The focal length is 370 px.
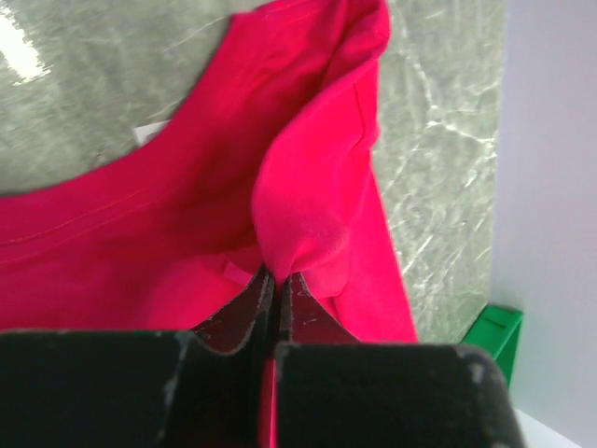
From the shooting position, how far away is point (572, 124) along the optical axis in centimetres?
41.9

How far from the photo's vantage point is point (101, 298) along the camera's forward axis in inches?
7.14

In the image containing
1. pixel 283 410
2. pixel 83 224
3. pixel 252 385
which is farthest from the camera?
pixel 83 224

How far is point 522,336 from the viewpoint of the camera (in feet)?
2.307

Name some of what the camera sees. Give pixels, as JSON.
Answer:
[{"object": "collar", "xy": [308, 224]}]

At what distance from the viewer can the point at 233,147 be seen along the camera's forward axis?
0.680 ft

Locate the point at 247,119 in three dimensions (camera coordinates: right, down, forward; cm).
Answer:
(-2.8, -6.1, 20.8)

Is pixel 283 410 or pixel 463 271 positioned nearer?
pixel 283 410

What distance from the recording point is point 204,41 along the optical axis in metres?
0.185

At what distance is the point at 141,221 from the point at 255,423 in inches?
5.72

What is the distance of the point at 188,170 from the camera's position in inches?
7.67

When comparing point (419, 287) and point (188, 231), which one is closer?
point (188, 231)

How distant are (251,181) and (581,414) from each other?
880 mm

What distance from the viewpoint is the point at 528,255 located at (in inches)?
22.62

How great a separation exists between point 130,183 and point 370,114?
0.163 m

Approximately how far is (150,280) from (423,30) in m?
0.288

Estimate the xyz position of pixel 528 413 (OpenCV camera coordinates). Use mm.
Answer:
(544, 439, 849)

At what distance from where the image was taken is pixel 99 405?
0.097 feet
